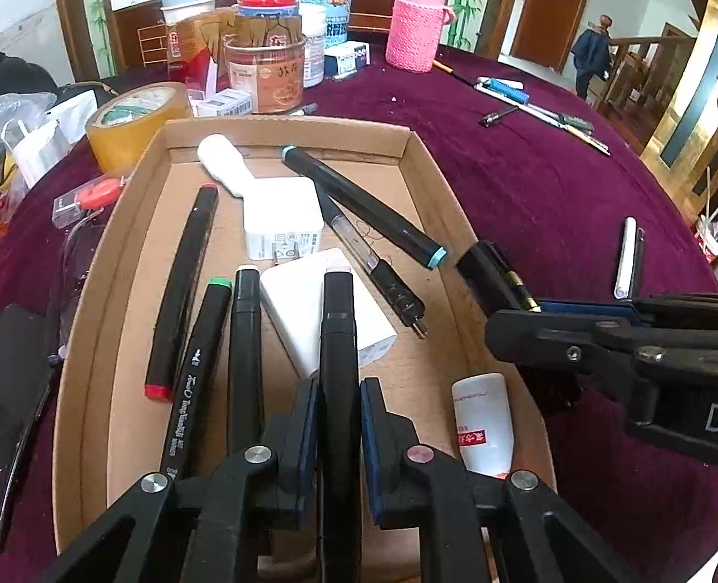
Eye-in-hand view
What depth would a depth sensor at the camera report for the box at (93, 323)?
0.127 meters
Hey, which is nearer the camera, the point at (302, 545) or the cloth at (549, 184)?
the point at (302, 545)
Please compare the point at (88, 297) and the point at (299, 108) and say which is nearer to the camera.
the point at (88, 297)
So how far is the cloth at (549, 184) from the box at (93, 323)?
0.410 meters
Depth estimate for the point at (327, 383), please.
0.114 meters
depth from camera for the point at (384, 172)
0.275 meters
Find the distance between the point at (510, 151) and the camera.
0.346 meters
